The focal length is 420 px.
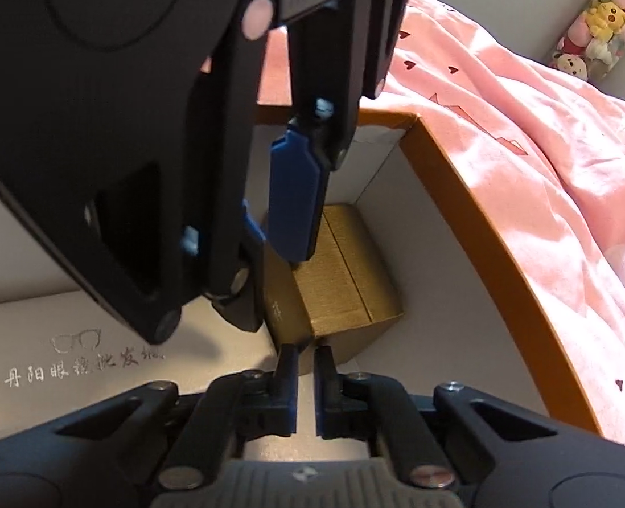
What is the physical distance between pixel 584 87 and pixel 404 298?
76.2cm

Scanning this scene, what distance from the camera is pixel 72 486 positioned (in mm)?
49

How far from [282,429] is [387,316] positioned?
0.094 meters

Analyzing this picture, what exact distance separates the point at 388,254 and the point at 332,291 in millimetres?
34

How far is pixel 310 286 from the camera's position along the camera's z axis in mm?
169

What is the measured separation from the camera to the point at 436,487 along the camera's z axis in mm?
54

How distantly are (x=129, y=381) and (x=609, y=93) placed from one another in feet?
6.969

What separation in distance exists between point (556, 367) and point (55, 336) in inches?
7.39

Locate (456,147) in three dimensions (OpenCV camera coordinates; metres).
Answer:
(0.111, -0.082, 0.309)

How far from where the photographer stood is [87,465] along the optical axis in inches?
2.12

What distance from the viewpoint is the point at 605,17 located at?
128.4 cm

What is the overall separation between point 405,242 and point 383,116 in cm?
5.4

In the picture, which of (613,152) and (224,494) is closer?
(224,494)

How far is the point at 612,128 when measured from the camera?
0.622 meters

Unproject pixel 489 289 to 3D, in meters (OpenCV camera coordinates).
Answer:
(0.064, 0.013, 0.145)

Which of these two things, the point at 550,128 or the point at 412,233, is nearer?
the point at 412,233

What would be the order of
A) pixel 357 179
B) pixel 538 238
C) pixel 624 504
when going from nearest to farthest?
pixel 624 504
pixel 357 179
pixel 538 238

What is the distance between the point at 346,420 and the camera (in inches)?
3.43

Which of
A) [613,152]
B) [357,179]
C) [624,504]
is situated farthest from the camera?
[613,152]

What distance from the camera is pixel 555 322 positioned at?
230mm

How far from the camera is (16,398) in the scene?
0.127 metres

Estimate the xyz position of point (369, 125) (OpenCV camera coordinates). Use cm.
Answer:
(2.3, -5.2, 16.6)

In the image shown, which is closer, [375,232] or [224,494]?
[224,494]
